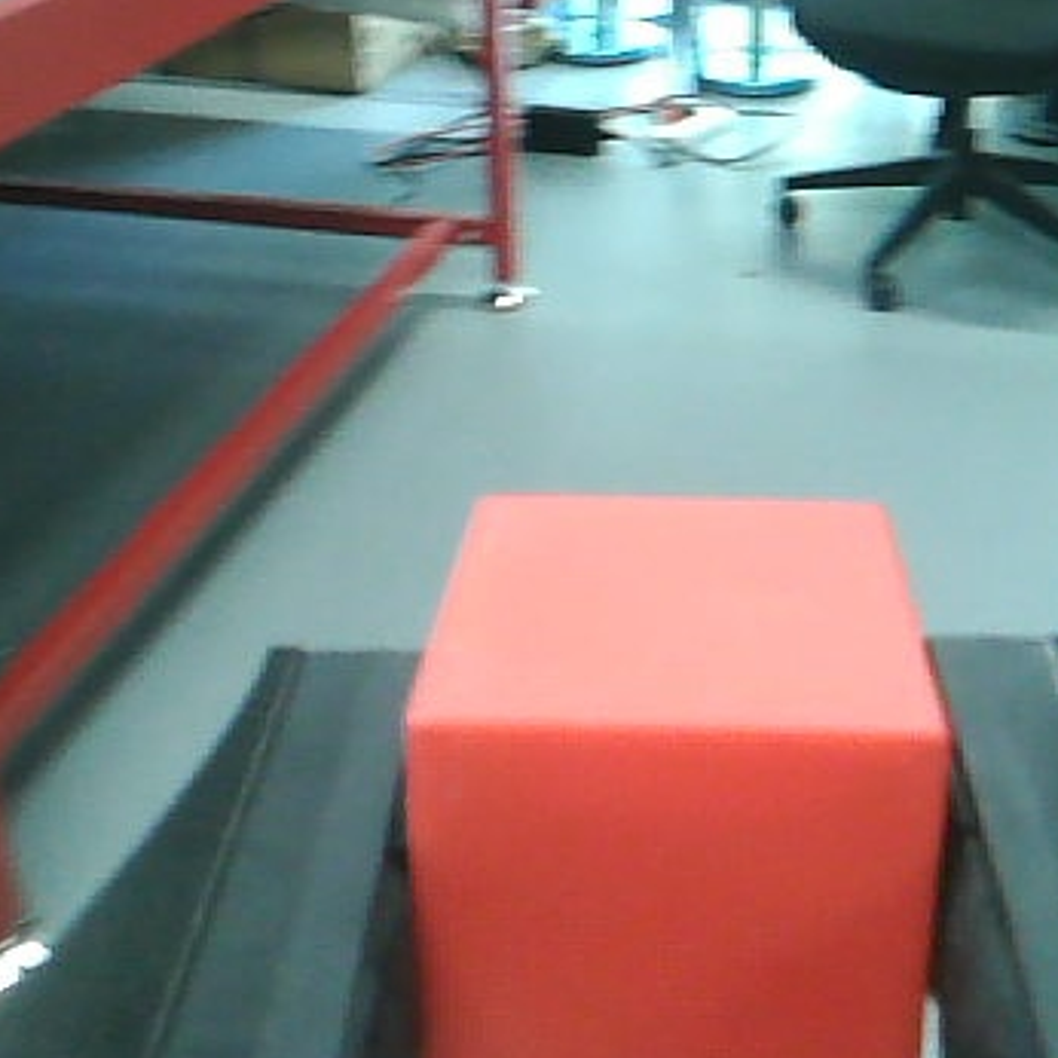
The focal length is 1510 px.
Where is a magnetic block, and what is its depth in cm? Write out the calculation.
Pixel: (680, 735)
Opposite edges: (408, 805), (946, 805)
Size in pixels = 946 − 408 = 538 px
True size ≈ 3.2 cm
Depth = focal length × true size / size in pixels = 1510 × 3.2 / 538 = 9.0 cm
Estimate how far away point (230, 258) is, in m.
2.594
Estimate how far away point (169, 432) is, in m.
2.079
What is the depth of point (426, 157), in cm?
304.1
